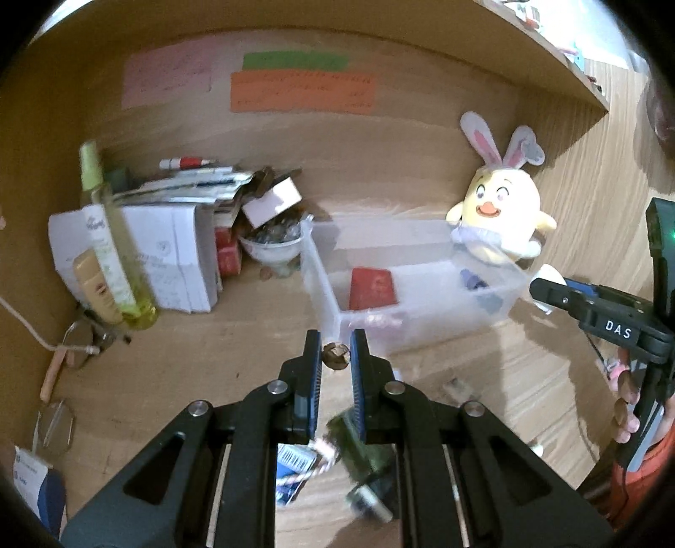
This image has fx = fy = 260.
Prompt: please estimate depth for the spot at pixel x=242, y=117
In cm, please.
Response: around 29.9 cm

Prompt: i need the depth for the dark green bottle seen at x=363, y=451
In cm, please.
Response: around 14.5 cm

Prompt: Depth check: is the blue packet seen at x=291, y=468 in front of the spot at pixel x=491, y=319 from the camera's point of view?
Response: yes

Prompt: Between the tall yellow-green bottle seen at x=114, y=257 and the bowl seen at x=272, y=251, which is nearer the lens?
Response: the tall yellow-green bottle

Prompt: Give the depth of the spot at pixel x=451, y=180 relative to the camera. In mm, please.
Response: around 439 mm

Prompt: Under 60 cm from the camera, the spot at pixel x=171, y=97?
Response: yes

